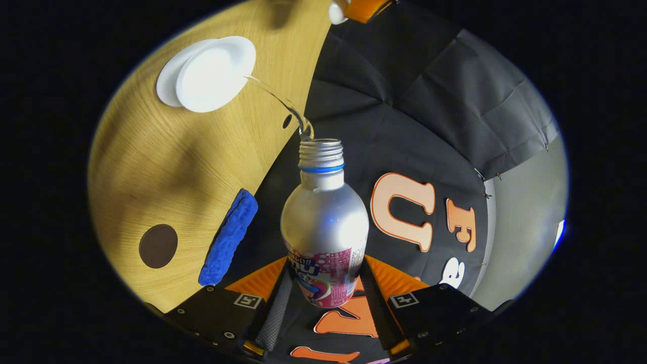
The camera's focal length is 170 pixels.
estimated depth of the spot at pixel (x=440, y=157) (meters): 0.67
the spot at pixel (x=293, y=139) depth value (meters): 0.58
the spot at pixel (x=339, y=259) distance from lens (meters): 0.10
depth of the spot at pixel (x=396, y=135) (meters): 0.62
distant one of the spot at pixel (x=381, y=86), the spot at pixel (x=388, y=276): spot at pixel (x=381, y=86)
